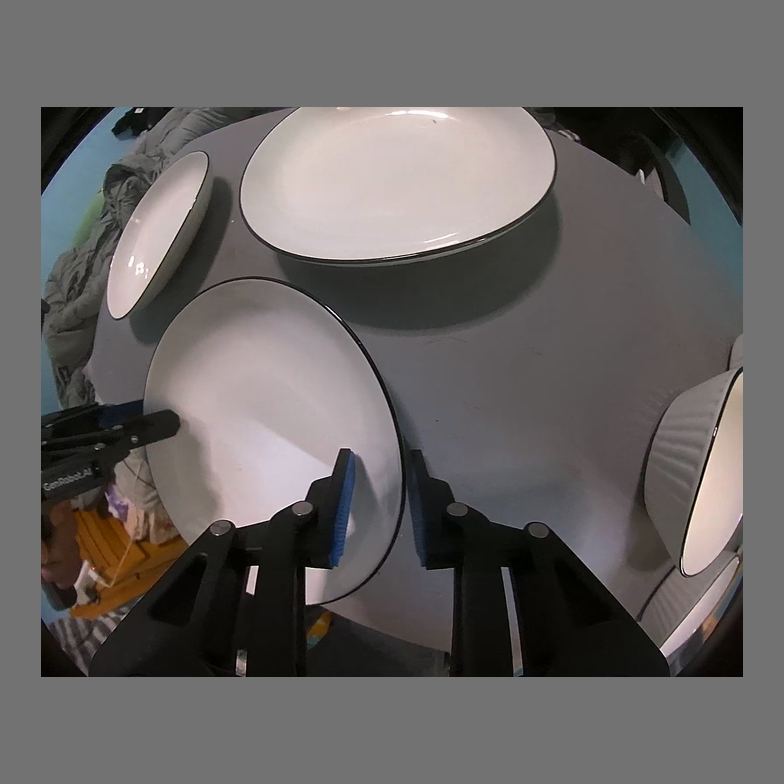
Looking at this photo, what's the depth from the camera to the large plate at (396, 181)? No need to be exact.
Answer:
12 cm
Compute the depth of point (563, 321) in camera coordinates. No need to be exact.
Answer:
11 cm
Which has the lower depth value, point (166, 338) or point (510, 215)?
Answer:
Point (510, 215)
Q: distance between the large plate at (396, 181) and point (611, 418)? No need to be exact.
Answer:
18 cm
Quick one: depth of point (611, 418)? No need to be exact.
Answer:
11 cm
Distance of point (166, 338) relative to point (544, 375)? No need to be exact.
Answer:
21 cm
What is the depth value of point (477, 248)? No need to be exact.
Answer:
12 cm
